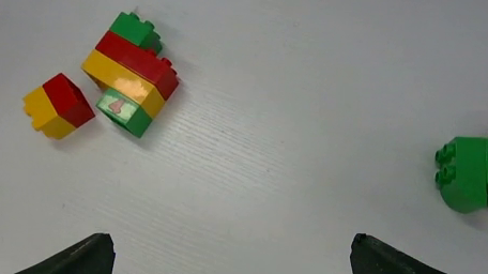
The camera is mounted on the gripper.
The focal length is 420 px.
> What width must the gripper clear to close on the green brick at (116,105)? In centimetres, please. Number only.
2.2
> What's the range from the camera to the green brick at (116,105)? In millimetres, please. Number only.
320
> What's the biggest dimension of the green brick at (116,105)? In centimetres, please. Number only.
4.1
